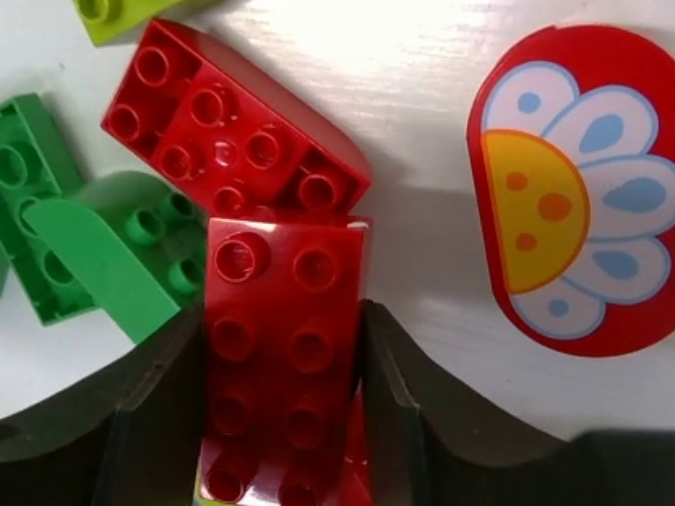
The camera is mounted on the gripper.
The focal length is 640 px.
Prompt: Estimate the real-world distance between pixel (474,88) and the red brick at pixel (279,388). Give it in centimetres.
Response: 8.0 cm

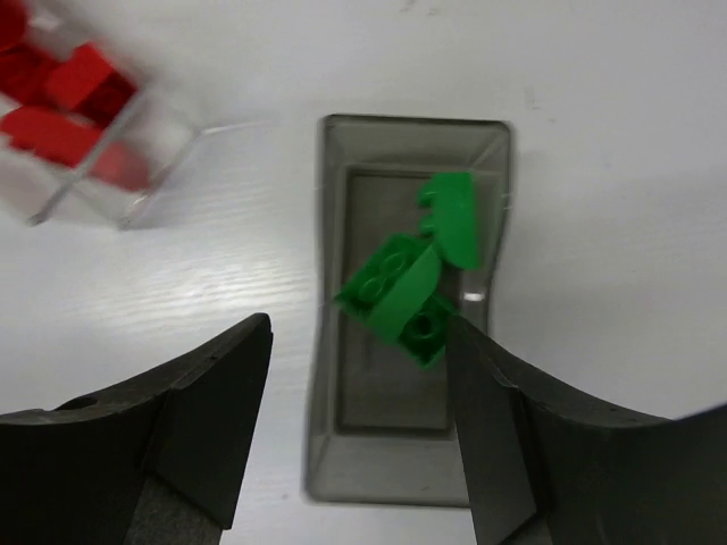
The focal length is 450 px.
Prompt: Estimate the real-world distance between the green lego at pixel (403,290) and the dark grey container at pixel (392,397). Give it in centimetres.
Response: 7.8 cm

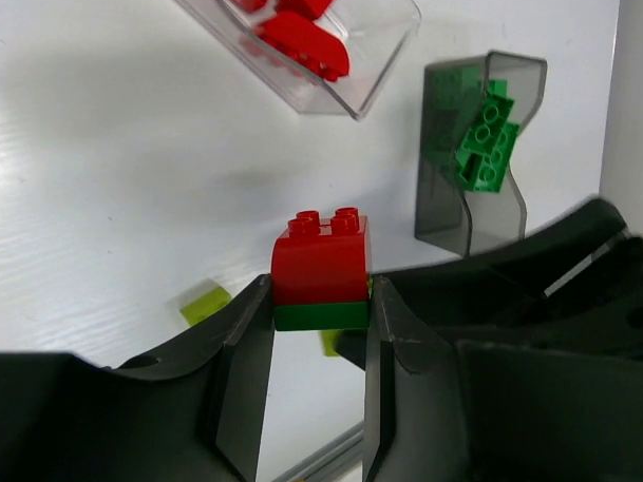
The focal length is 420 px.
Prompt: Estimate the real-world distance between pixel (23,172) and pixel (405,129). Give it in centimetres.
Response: 27.0 cm

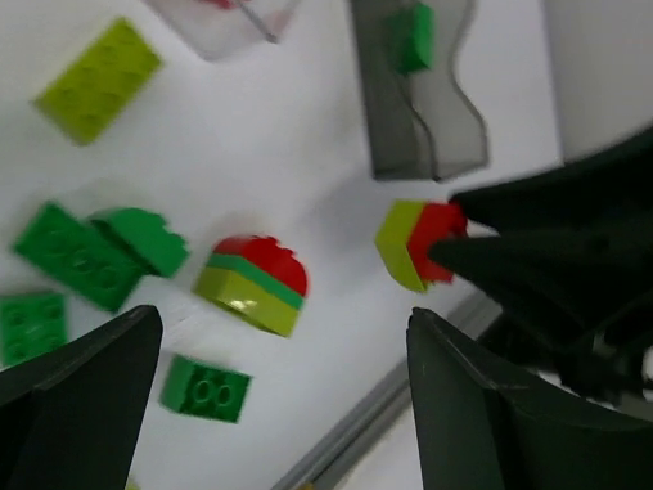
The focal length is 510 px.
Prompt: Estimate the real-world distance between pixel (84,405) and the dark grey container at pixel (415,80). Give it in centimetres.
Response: 41.8 cm

